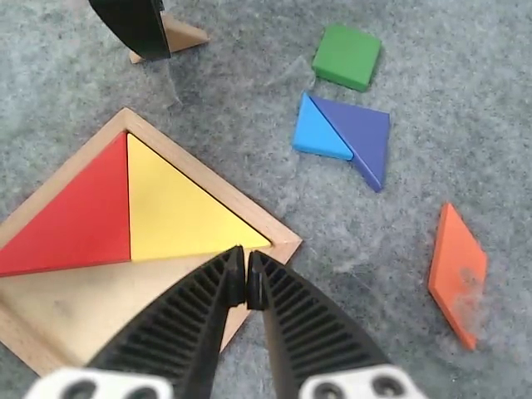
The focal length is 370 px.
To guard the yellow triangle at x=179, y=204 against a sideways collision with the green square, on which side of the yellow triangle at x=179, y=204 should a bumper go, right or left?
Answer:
right
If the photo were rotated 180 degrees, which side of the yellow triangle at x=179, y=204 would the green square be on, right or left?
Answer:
left
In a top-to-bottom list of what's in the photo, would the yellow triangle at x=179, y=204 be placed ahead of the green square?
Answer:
no
